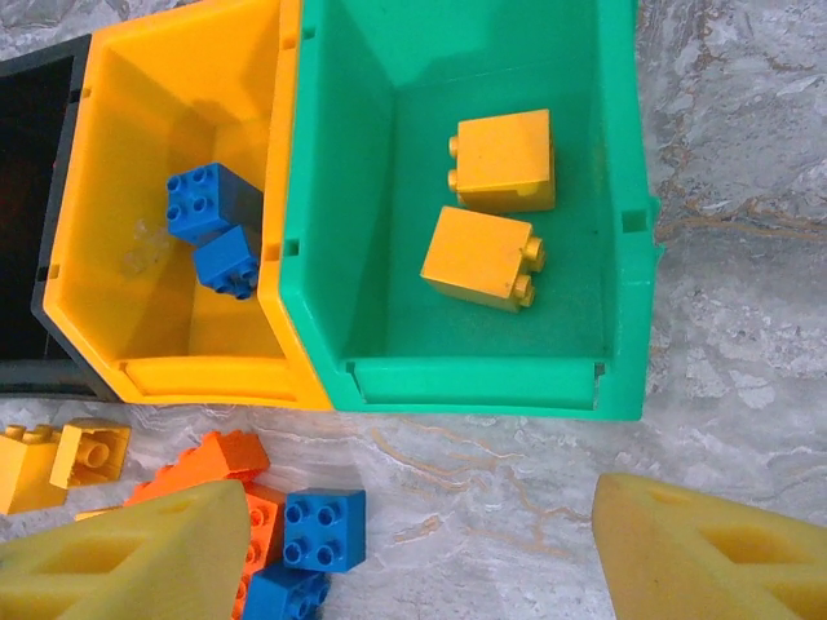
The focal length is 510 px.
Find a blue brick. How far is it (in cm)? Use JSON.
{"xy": [323, 517], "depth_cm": 22.0}
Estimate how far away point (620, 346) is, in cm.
15.6
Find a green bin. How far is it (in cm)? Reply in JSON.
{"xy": [392, 71], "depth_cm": 25.4}
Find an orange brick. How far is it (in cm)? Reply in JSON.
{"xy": [234, 455], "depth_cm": 23.7}
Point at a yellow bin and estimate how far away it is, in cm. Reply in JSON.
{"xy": [190, 84], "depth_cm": 26.7}
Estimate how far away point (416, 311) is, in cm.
24.1
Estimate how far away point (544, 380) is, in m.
0.179
